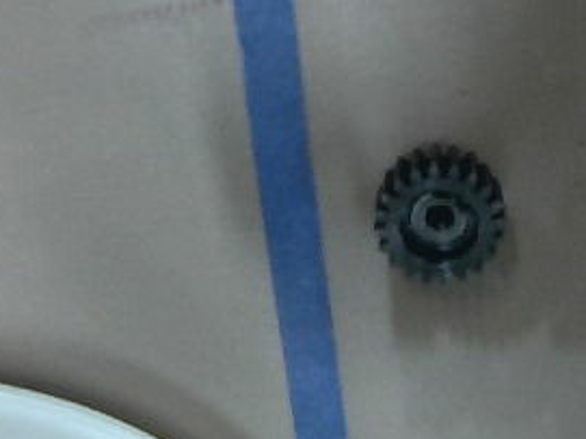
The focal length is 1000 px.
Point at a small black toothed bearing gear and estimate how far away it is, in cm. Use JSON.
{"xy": [437, 210], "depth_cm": 16.7}
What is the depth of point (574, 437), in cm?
19.0
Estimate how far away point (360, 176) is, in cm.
17.3
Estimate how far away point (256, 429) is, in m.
0.19
